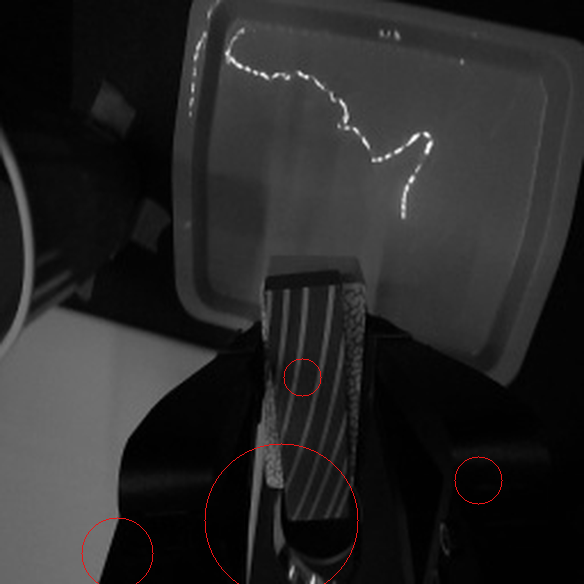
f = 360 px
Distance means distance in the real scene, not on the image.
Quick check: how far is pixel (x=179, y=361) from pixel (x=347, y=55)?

17.5cm

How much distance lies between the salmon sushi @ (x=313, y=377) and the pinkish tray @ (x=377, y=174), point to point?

11.8cm

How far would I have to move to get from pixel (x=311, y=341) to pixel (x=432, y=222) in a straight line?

12.3cm

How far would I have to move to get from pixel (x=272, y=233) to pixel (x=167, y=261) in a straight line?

7.1cm

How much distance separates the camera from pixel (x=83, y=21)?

20.8cm

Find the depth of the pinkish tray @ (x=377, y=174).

19.7cm

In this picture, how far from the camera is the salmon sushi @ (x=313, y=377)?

10.9cm

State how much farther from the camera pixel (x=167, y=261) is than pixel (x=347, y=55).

4.2cm

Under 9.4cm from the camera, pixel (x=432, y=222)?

no

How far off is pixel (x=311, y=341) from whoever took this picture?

10.7cm

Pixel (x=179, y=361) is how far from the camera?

24.1cm

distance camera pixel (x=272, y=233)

21.3cm

